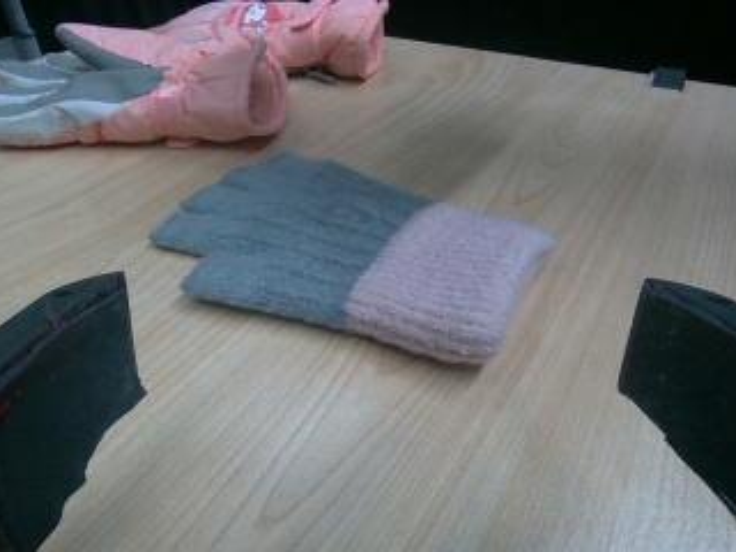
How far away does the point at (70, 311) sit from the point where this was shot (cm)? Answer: ~7.2 cm.
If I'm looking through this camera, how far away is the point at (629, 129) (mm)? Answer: ~324 mm.
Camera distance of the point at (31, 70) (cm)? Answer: ~31.9 cm.
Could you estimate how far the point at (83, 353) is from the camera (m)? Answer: ~0.074 m.
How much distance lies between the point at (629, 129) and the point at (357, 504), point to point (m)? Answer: ~0.296 m.
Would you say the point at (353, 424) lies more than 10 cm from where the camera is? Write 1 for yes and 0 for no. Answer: 1
